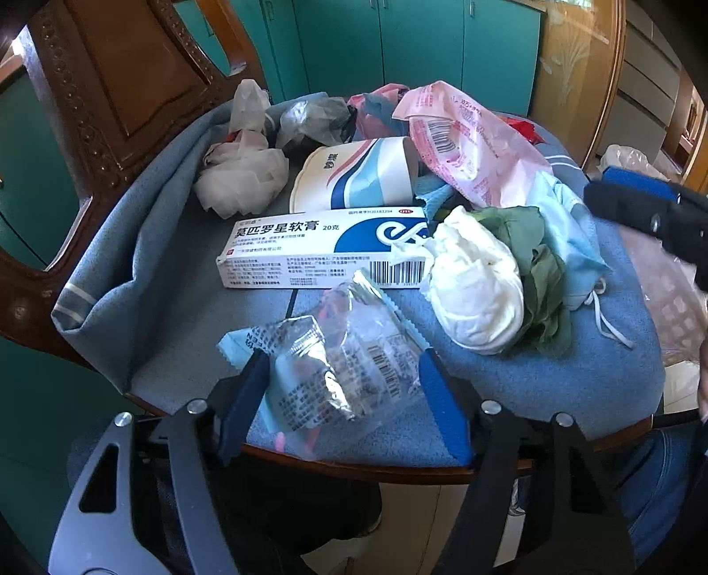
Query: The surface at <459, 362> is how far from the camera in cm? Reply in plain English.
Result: 13.4 centimetres from the camera.
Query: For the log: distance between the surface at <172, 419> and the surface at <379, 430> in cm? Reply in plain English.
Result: Roughly 9.6 centimetres.
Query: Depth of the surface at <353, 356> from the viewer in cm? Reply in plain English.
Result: Roughly 11.1 centimetres.
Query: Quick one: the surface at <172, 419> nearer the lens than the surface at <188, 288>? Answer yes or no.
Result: yes
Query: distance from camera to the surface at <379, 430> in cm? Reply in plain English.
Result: Maybe 12.1 centimetres.
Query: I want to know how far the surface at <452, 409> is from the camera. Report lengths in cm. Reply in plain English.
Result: It's roughly 7.5 centimetres from the lens.
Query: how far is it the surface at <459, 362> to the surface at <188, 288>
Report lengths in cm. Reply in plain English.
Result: 19.8 centimetres
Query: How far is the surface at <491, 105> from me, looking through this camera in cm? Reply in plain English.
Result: Roughly 111.1 centimetres from the viewpoint.
